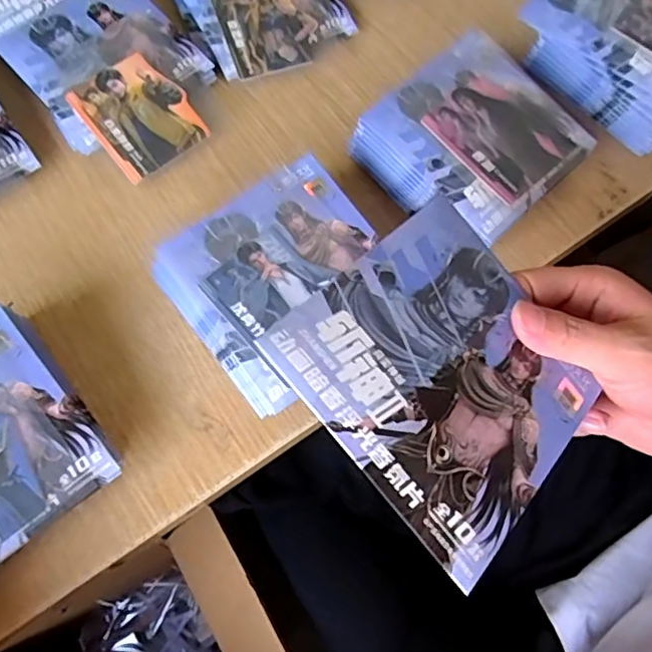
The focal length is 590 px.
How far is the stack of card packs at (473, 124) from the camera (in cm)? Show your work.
Opposite edges: (399, 204), (532, 78)
Physical size ~ 14.4 cm
Apparent size = sqrt((532 - 399)**2 + (204 - 78)**2) = 183 px
Depth = focal length * physical size / apparent size = 590 * 14.4 / 183 = 46.4 cm
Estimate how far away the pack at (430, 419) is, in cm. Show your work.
Opposite edges: (336, 274), (529, 505)
Physical size ~ 13.4 cm
Apparent size = sqrt((529 - 336)**2 + (505 - 274)**2) = 301 px
Depth = focal length * physical size / apparent size = 590 * 13.4 / 301 = 26.3 cm
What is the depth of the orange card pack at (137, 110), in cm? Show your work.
Opposite edges: (102, 68), (168, 164)
Physical size ~ 9.6 cm
Apparent size = sqrt((168 - 102)**2 + (164 - 68)**2) = 116 px
Depth = focal length * physical size / apparent size = 590 * 9.6 / 116 = 48.8 cm
